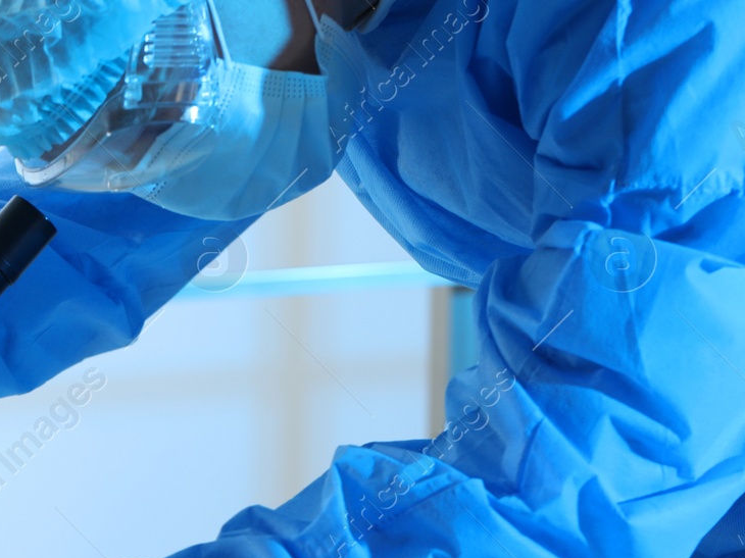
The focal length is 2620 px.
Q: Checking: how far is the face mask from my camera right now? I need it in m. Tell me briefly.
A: About 1.24 meters from the camera.
